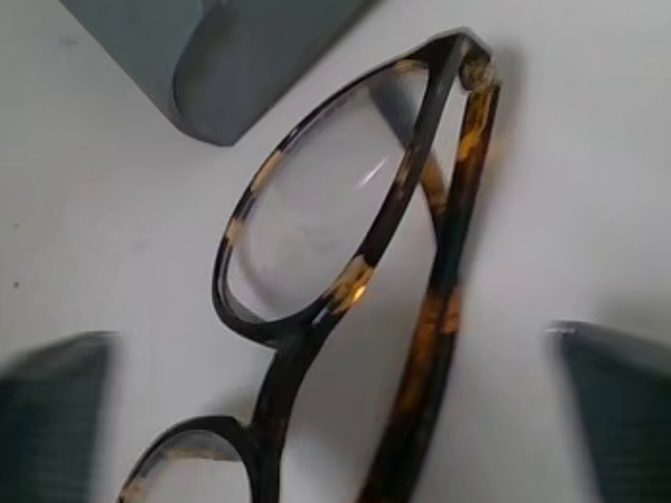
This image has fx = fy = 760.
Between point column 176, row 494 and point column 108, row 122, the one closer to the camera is point column 176, row 494.
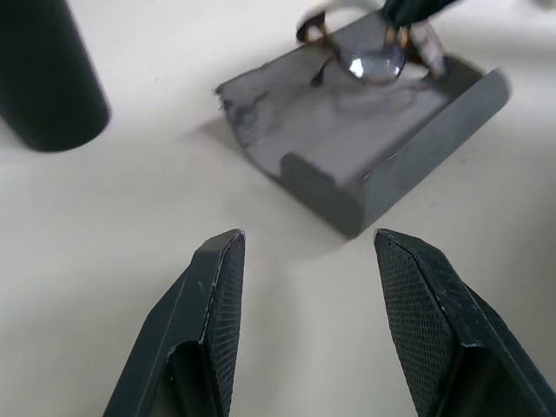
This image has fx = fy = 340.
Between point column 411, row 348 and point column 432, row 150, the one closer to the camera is point column 411, row 348.
